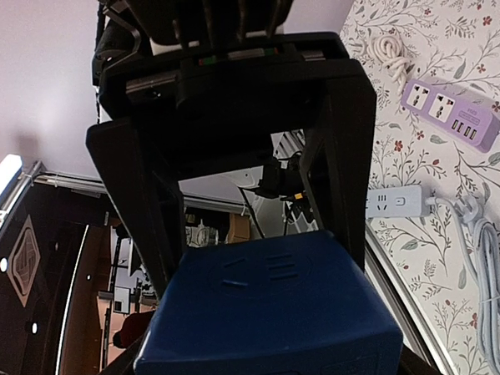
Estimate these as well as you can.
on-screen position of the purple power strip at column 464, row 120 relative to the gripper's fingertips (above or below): Above
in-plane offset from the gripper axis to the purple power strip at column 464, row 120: Right 25 centimetres, then up 6 centimetres
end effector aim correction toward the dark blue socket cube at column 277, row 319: Right 0 centimetres, then up 4 centimetres
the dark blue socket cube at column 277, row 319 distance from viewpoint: 6 centimetres
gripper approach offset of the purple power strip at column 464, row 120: 23 centimetres
